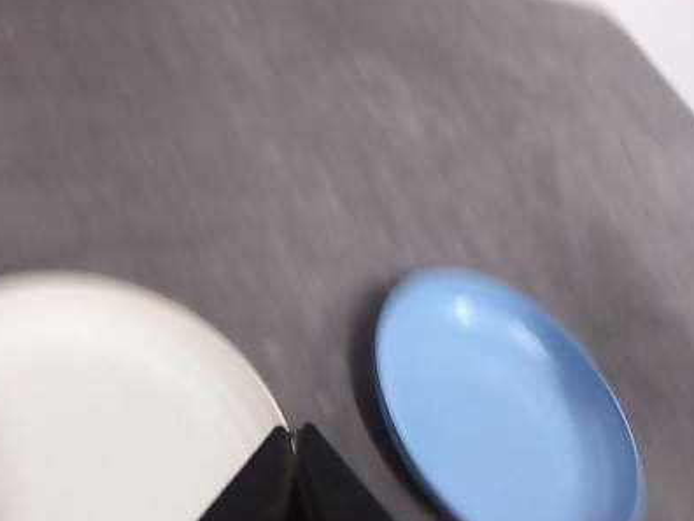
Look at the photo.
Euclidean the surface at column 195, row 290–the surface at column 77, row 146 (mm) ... 113
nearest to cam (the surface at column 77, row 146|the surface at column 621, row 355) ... surface at column 77, row 146
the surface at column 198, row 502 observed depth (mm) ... 370
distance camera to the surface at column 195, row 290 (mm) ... 449
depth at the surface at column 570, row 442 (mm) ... 529
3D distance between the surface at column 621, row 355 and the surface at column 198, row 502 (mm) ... 392
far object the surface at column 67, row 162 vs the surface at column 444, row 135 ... surface at column 444, row 135
